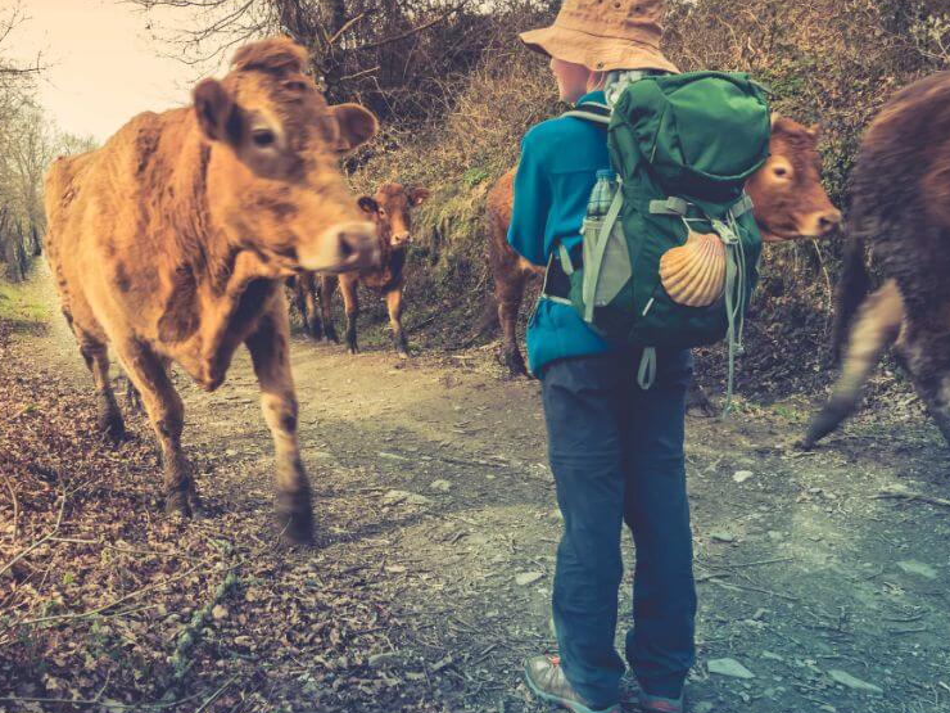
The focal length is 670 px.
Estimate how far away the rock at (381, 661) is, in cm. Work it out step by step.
Opposite edges: (367, 664), (400, 658)
True size ≈ 13.6 cm
Size in the image = √((400 - 367)² + (664 - 658)²) = 34 px
Distance = focal length × true size / size in the image = 670 × 13.6 / 34 = 268.0 cm
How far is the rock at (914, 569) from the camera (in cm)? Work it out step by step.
Opposite edges: (896, 562), (937, 574)
True size ≈ 21.4 cm
Size in the image = √((937 - 896)² + (574 - 562)²) = 43 px
Distance = focal length × true size / size in the image = 670 × 21.4 / 43 = 333.4 cm
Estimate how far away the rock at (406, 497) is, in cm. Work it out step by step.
Opposite edges: (381, 501), (431, 501)
True size ≈ 33.6 cm
Size in the image = 431 - 381 = 50 px
Distance = focal length × true size / size in the image = 670 × 33.6 / 50 = 450.2 cm
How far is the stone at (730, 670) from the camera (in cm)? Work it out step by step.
Opposite edges: (706, 664), (753, 673)
True size ≈ 19.1 cm
Size in the image = √((753 - 706)² + (673 - 664)²) = 48 px
Distance = focal length × true size / size in the image = 670 × 19.1 / 48 = 266.6 cm
